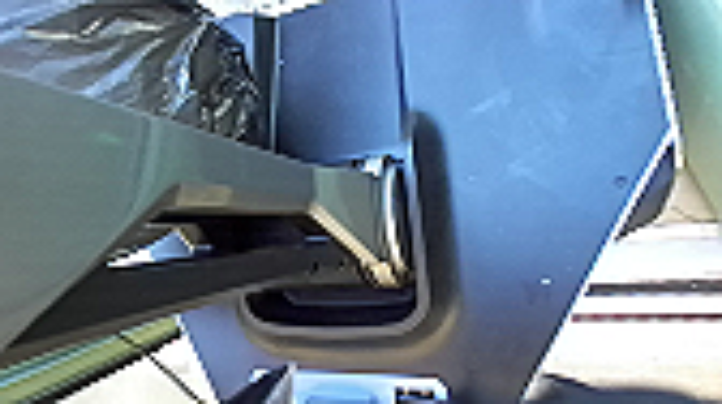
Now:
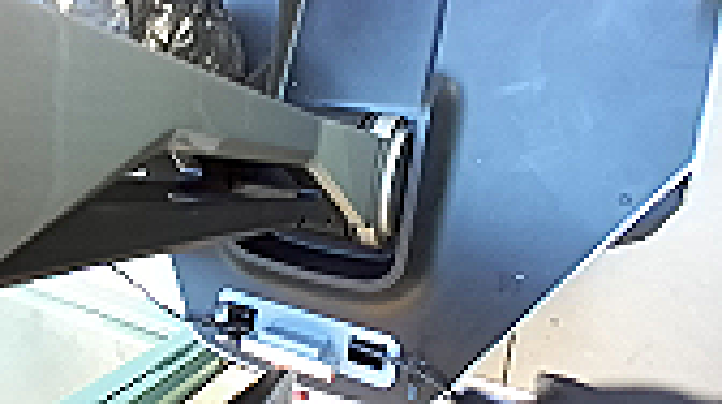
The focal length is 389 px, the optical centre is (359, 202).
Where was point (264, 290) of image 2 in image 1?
[293, 361]
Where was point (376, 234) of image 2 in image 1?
[392, 272]
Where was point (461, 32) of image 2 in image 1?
[422, 70]
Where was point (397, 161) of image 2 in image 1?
[393, 195]
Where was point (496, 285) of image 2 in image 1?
[525, 297]
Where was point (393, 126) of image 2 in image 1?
[381, 165]
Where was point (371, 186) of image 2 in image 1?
[375, 224]
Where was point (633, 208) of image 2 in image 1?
[631, 186]
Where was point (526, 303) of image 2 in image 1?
[561, 307]
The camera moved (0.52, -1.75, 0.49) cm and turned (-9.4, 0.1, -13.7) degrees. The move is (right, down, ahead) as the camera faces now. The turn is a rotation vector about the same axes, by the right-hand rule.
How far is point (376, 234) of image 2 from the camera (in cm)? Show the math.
Match in image 1: (392, 272)
Lens distortion: small
Without the rotation = (392, 272) rotated by (9.4, -0.1, 13.7) degrees = (381, 214)
Shift in y = 214 - 234 = -20 px
Pixels from centre = 214 - 202 = 12 px
Depth = (focal length * move down - pixels from centre * move ahead) / shift = (389 * (-1.75) - 12 * 0.49) / (-20) = (-680.75 - 5.88) / (-20) = -686.63 / (-20) = 34.3 cm
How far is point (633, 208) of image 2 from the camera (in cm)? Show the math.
Match in image 1: (631, 186)
Lens distortion: small
Without the rotation = (631, 186) rotated by (9.4, -0.1, 13.7) degrees = (635, 188)
Shift in y = 188 - 208 = -20 px
Pixels from centre = 188 - 202 = -14 px
Depth = (focal length * move down - pixels from centre * move ahead) / shift = (389 * (-1.75) - (-14) * 0.49) / (-20) = (-680.75 - (-6.86)) / (-20) = -673.89 / (-20) = 33.7 cm
